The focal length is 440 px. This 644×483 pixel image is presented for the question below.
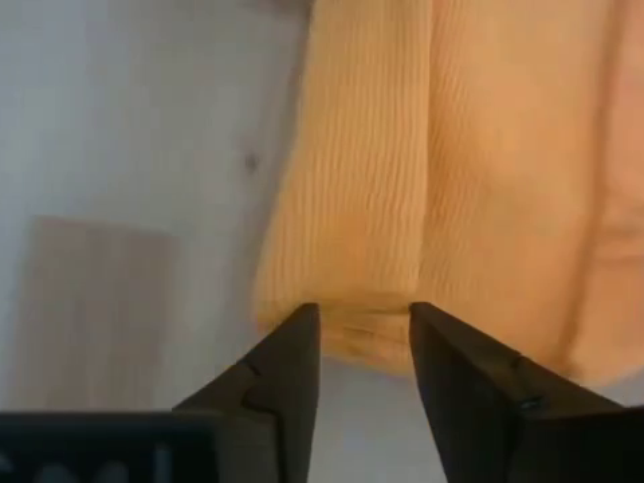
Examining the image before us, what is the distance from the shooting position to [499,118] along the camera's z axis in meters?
0.143

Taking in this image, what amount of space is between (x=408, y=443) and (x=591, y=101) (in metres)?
0.137

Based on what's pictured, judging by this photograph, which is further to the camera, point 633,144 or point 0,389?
point 633,144

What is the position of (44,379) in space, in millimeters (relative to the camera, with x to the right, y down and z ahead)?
(-79, 39, 124)

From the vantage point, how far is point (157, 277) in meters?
0.131

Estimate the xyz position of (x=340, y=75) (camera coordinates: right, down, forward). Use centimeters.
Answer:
(0.5, -4.5, 12.0)

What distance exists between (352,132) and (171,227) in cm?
6.2

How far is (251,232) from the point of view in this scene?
0.138 m

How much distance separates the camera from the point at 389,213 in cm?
11.4

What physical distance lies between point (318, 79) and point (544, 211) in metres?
0.085

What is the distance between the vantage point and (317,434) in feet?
0.436

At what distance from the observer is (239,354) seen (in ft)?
0.437

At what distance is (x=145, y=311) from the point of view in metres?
0.130

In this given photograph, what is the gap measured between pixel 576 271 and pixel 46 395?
17.0cm

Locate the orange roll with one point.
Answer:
(428, 175)

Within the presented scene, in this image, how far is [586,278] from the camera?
14.8 cm
